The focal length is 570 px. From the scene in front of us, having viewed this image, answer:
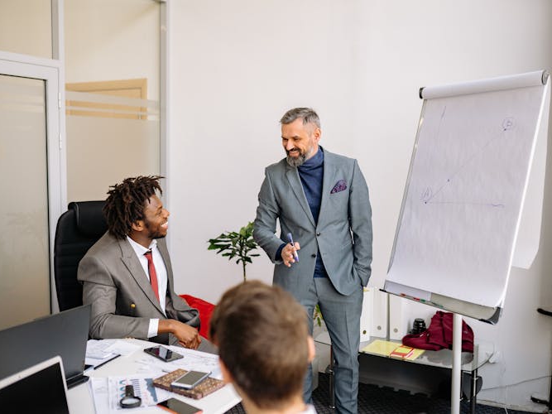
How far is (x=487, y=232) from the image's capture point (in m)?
2.34

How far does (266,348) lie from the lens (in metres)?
1.03

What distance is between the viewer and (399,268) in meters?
2.66

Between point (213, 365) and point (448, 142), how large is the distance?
143 centimetres

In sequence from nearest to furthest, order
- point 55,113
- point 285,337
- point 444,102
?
1. point 285,337
2. point 444,102
3. point 55,113

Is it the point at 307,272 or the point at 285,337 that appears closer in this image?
the point at 285,337

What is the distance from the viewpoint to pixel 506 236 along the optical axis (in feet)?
7.43

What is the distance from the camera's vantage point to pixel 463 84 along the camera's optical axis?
8.36ft

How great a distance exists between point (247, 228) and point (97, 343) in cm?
164

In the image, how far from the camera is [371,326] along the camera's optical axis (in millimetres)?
3410

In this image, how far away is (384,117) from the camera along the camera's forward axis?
3.59 metres

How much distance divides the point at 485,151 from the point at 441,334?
1305mm

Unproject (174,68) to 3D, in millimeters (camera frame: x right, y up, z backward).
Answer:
(-775, 1055, -4376)

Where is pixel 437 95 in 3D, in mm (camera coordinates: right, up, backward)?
(752, 519, -2671)

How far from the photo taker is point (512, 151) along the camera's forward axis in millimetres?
2295

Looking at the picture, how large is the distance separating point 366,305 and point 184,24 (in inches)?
97.8

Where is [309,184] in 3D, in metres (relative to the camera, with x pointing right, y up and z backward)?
(0.16, 0.11, -2.81)

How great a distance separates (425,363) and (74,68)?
276 cm

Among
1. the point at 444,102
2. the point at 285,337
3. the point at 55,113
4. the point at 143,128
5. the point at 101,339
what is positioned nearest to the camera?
the point at 285,337

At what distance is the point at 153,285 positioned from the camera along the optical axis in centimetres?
254

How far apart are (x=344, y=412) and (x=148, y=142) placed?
99.0 inches

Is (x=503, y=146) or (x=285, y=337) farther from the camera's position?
(x=503, y=146)

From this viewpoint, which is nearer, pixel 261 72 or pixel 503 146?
pixel 503 146
